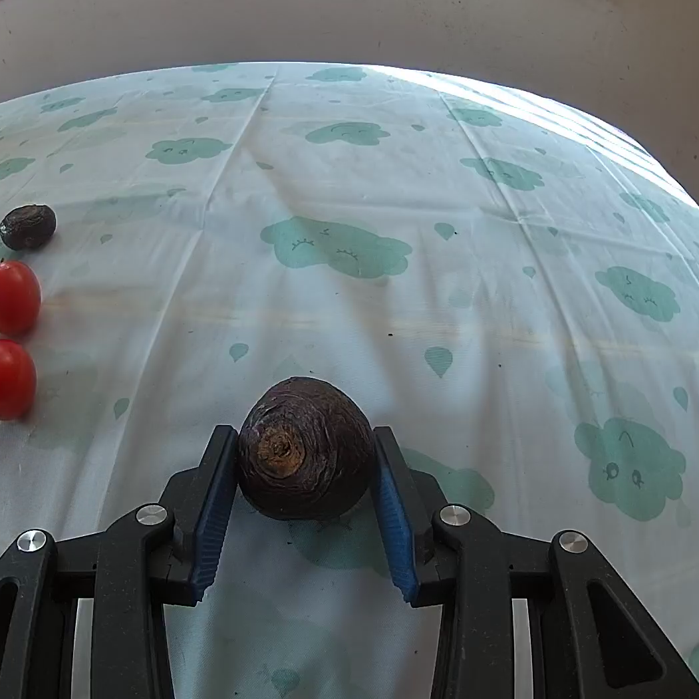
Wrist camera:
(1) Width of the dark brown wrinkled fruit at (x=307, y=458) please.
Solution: The physical width of the dark brown wrinkled fruit at (x=307, y=458) comes out to 3.6 cm.
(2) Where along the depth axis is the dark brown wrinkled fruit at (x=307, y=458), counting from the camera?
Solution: From the lens, the dark brown wrinkled fruit at (x=307, y=458) is about 10.0 cm away.
